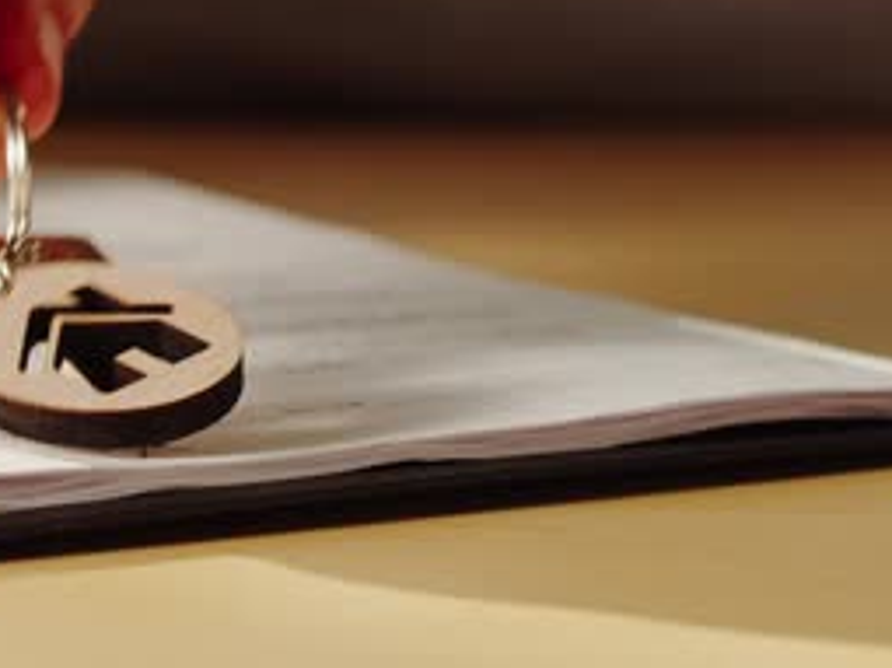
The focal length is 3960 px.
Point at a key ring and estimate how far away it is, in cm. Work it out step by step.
Position in the image: (12, 204)
Opposite edges: (1, 295), (19, 99)
Size in pixels = sqrt((19 - 1)**2 + (295 - 99)**2) = 197 px
True size ~ 2.5 cm
Depth = focal length * true size / size in pixels = 3960 * 2.5 / 197 = 50.3 cm
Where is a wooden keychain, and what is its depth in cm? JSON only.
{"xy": [75, 334], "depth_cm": 47.1}
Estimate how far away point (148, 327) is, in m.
0.473
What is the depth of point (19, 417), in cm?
44.8
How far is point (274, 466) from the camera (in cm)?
44.7
